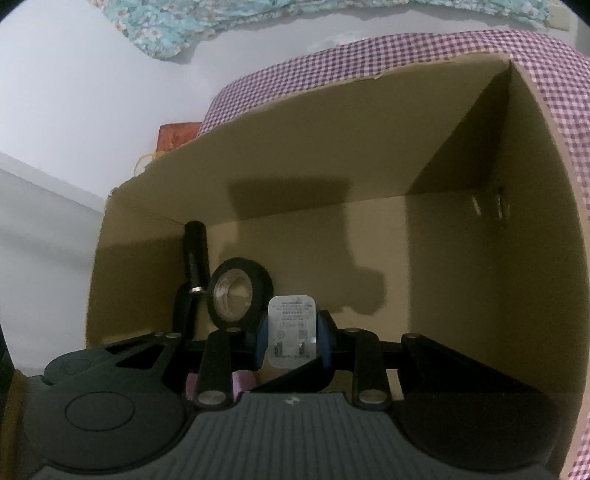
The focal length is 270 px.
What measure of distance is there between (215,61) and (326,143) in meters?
0.934

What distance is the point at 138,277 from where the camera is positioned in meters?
0.233

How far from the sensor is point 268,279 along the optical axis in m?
0.223

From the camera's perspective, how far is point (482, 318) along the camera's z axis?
0.139m

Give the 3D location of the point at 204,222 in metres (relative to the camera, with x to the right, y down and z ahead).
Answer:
(-0.091, -0.031, 0.275)

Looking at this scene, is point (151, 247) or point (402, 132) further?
point (151, 247)

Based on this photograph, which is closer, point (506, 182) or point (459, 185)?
point (506, 182)

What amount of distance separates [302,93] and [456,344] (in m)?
0.166

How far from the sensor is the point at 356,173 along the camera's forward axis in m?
0.166

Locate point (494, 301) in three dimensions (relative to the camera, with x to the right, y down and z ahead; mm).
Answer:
(126, 31, 137)

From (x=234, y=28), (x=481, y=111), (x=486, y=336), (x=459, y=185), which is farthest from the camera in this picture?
(x=234, y=28)

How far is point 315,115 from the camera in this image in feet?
0.396

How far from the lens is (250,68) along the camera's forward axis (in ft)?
2.647

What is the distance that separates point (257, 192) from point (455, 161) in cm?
14.1

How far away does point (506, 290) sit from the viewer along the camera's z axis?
12.4 cm

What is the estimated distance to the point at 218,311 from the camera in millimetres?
231

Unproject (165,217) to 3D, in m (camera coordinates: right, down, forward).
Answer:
(-0.132, -0.036, 0.262)

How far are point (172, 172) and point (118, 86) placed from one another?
2.499 ft

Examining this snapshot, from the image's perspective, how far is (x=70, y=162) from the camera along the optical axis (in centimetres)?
53.7

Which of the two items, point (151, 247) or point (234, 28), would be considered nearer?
point (151, 247)

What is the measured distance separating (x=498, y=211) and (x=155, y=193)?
25.9cm

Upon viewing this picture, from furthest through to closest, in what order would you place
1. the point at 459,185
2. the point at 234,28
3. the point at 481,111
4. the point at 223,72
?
1. the point at 223,72
2. the point at 234,28
3. the point at 459,185
4. the point at 481,111

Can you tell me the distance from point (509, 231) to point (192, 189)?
0.220m
